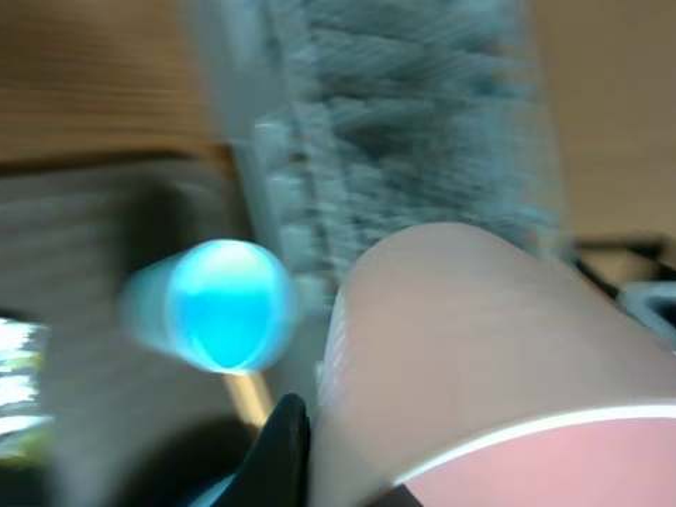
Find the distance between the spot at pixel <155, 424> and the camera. 31.0 cm.
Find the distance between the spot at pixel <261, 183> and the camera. 34.5 cm.
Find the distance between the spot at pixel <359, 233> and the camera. 48.6 cm.
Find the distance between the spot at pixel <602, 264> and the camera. 34.5 cm.
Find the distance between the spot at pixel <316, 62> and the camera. 45.5 cm.
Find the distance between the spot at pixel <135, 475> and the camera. 29.6 cm.
